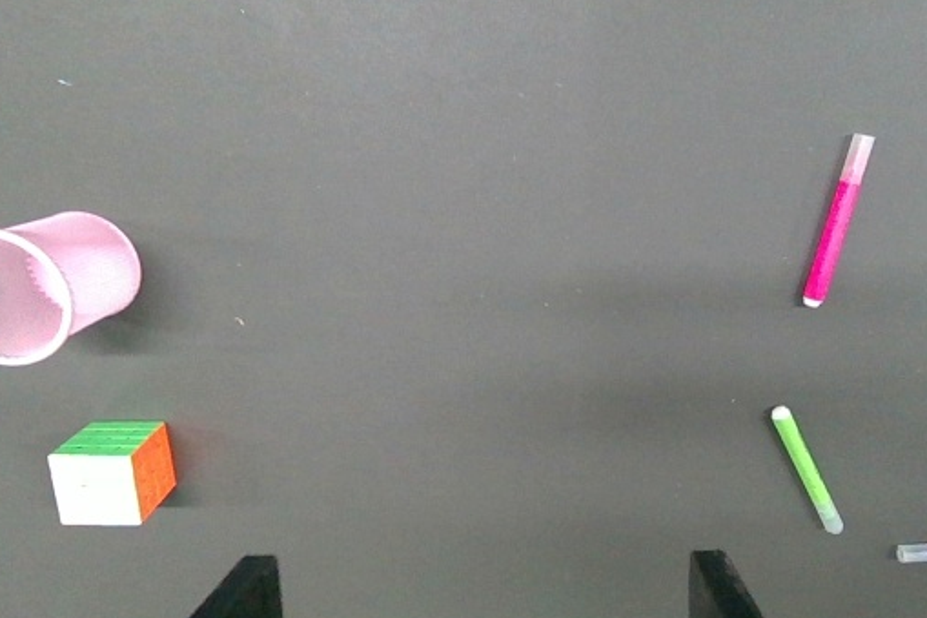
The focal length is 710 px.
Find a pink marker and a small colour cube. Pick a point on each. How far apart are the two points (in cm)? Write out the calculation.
Pink marker: at (840, 216), depth ≈ 52.6 cm
Small colour cube: at (112, 474), depth ≈ 52.4 cm
Gap in the image plane ≈ 57.8 cm
Depth gap = 52.6 - 52.4 = 0.2 cm
Distance = √(gap in the image plane² + depth gap²) = √(57.8² + 0.2²) = 57.8 cm
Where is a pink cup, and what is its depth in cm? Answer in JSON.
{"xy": [30, 283], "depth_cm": 52.1}
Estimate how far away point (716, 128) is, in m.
0.513
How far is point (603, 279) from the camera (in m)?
0.547
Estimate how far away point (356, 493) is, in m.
0.602
